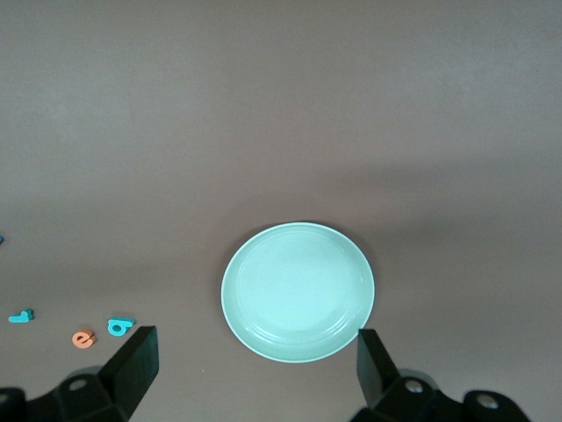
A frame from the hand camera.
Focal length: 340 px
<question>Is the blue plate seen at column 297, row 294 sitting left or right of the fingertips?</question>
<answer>right</answer>
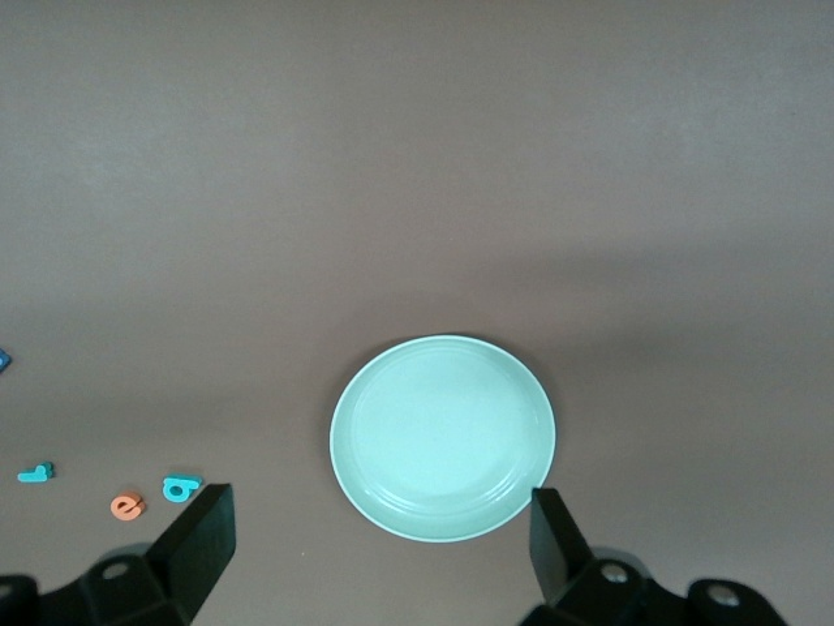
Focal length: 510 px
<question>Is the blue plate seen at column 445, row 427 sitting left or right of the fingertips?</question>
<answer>right</answer>
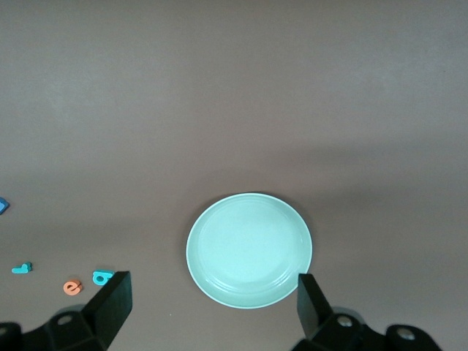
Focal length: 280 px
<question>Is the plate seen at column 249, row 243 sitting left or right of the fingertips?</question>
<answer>right</answer>
